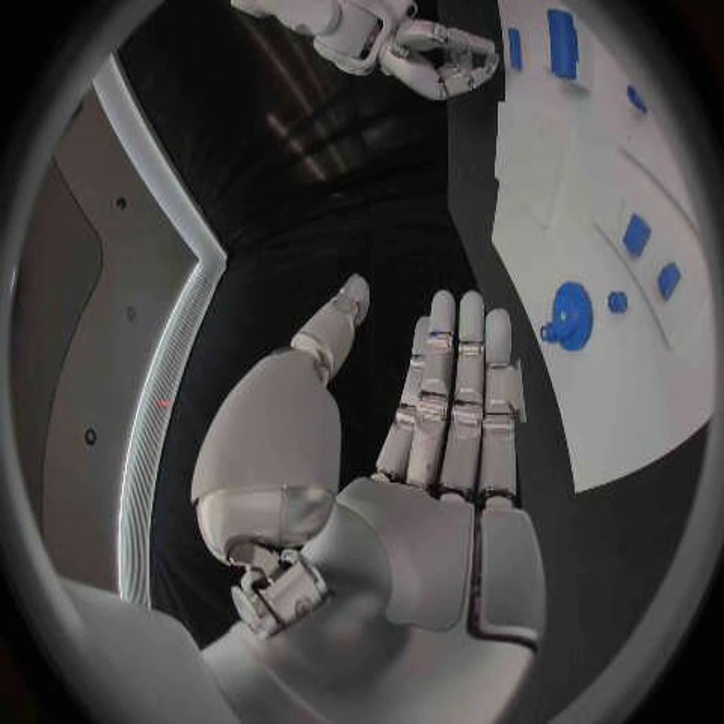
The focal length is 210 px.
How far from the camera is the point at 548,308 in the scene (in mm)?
201

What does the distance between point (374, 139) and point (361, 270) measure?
0.561 metres

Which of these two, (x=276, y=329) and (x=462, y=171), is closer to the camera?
(x=462, y=171)

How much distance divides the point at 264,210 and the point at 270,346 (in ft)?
2.546

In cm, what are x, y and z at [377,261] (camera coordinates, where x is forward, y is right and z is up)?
(92.1, 5.8, 37.6)

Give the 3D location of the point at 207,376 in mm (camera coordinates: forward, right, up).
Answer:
(1046, -964, -67)

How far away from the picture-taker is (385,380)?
0.742 metres

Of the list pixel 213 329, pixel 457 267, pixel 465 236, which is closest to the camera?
pixel 465 236

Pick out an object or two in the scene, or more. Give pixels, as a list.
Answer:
- disc [573,317]

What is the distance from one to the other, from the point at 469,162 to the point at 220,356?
133.8 centimetres

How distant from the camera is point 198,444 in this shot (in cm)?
91.6

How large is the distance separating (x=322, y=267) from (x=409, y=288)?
46.7cm

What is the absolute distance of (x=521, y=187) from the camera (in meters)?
0.191

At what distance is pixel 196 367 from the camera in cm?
111.0

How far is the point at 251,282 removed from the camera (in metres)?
1.172

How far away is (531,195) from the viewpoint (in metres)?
0.174

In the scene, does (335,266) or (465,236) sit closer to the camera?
(465,236)

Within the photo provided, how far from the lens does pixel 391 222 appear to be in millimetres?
979
